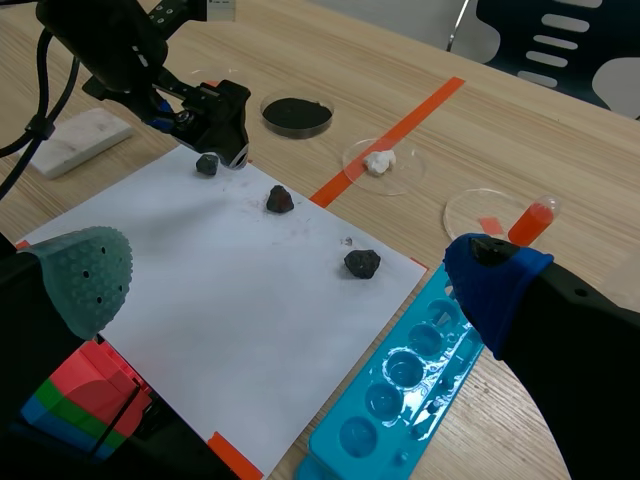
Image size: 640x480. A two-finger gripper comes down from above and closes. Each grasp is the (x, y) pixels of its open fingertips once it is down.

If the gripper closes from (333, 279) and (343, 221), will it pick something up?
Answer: No

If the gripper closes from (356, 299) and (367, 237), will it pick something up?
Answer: Yes

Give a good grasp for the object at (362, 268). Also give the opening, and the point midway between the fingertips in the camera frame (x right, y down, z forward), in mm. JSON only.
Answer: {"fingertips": [[361, 286], [362, 247]], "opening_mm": 40, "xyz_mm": [30, 25, 338]}

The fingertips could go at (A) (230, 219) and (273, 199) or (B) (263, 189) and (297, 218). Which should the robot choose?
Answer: B

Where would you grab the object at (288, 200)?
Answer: [[264, 218], [292, 188]]

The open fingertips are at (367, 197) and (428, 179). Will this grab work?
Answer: No

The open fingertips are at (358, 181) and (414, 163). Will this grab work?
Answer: No

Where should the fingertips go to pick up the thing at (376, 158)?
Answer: [[353, 174], [407, 155]]

